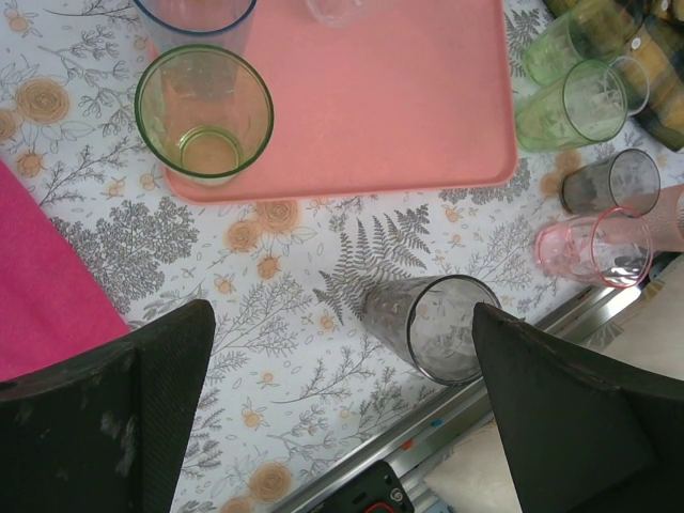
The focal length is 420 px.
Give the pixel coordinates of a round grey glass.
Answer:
[433, 325]

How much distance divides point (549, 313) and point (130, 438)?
20.18 inches

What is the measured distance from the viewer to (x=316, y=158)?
0.421m

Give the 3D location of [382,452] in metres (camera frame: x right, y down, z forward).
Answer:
(0.047, 0.207, 0.441)

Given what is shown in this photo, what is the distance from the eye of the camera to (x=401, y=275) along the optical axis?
0.450 metres

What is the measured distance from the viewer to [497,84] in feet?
1.581

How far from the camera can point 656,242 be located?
1.516 feet

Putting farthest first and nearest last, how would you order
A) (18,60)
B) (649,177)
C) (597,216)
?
1. (649,177)
2. (597,216)
3. (18,60)

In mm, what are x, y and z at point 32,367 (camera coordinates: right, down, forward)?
(-241, 87, 327)

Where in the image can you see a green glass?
(202, 112)

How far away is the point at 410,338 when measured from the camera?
308 millimetres

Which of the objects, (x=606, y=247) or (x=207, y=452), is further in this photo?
(x=606, y=247)

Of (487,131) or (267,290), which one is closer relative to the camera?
(267,290)

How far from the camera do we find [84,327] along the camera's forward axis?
34.6 centimetres

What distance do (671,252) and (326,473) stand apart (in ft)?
1.668

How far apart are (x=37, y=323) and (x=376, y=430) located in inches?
12.93

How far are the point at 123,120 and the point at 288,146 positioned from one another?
150 millimetres

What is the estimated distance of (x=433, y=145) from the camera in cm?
45.8

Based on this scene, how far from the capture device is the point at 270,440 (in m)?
0.409
